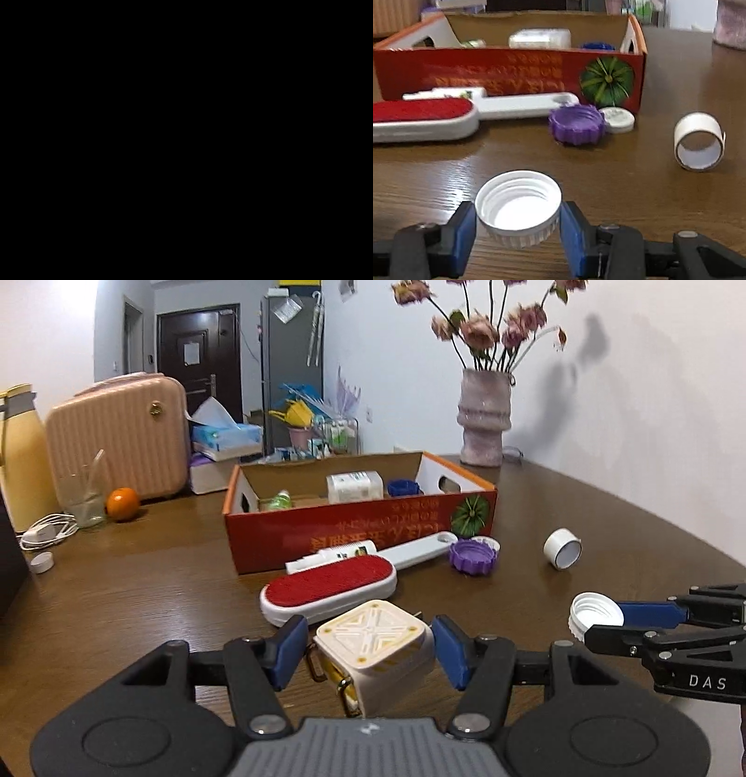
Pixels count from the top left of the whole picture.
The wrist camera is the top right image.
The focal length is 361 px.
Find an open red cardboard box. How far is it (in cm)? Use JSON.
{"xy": [507, 76], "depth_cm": 39.1}
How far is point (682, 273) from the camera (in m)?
0.074
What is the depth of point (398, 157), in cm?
32.5
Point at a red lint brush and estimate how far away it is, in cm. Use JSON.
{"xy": [416, 117], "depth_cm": 33.6}
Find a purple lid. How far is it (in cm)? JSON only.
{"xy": [576, 123], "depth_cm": 32.5}
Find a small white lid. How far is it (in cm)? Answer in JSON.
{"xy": [618, 120], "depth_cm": 35.1}
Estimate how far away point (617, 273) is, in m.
0.072
